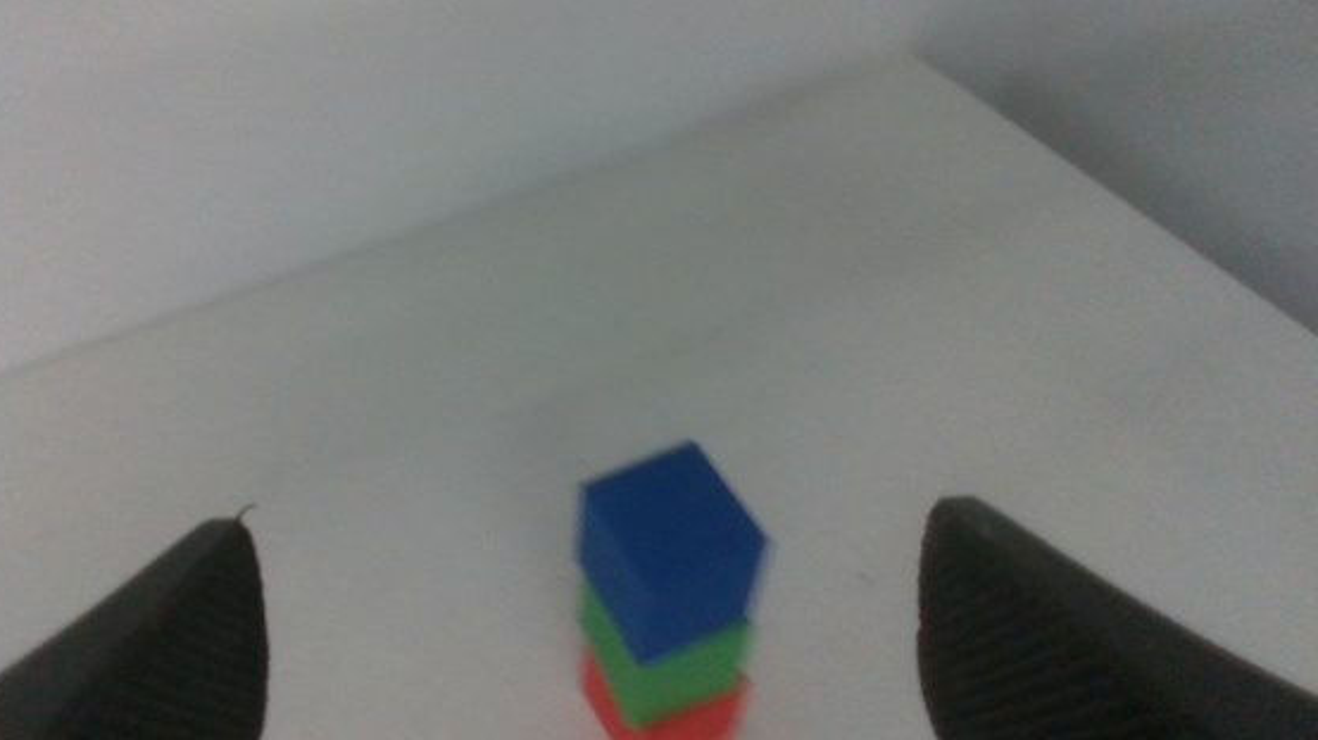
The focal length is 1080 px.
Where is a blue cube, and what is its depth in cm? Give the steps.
Position in the image: (669, 536)
Endpoints: (634, 466), (710, 632)
Apparent span = sqrt((710 - 634)**2 + (632 - 466)**2) = 183 px
Real span ~ 6.9 cm
Distance = focal length * real span / apparent span = 1080 * 6.9 / 183 = 40.7 cm
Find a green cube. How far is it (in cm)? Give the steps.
Position in the image: (664, 684)
Endpoints: (594, 650), (735, 682)
Apparent span = sqrt((735 - 594)**2 + (682 - 650)**2) = 145 px
Real span ~ 5.9 cm
Distance = focal length * real span / apparent span = 1080 * 5.9 / 145 = 43.9 cm
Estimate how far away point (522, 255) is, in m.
0.720
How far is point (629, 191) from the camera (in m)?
0.773
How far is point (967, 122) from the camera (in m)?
0.836
